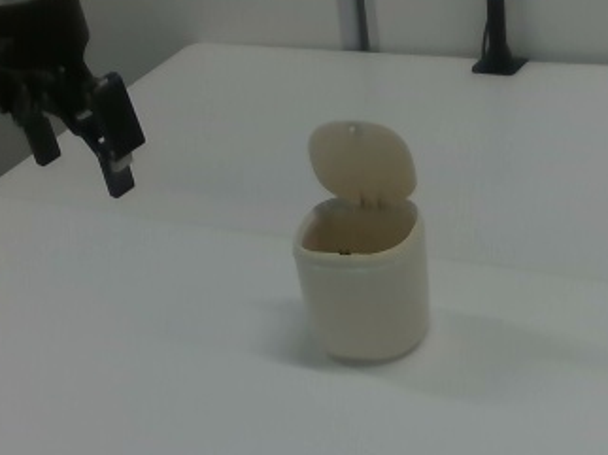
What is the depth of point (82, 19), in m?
0.832
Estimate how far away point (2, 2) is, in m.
0.794
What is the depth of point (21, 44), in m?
0.807
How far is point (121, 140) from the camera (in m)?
0.849
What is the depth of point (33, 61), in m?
0.815
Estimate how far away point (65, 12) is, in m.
0.811
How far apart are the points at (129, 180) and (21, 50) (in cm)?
13.0
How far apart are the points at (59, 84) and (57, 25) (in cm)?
4.8
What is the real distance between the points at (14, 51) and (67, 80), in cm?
4.2
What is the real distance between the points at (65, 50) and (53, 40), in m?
0.012
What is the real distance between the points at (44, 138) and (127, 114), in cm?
12.6
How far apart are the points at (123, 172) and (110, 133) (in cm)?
5.0
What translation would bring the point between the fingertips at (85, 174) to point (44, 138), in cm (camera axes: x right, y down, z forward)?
-3.6, -3.0, 1.1
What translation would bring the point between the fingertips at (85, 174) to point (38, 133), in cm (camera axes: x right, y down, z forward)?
-3.9, -3.4, 0.5
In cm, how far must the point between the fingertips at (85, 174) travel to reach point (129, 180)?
5.6
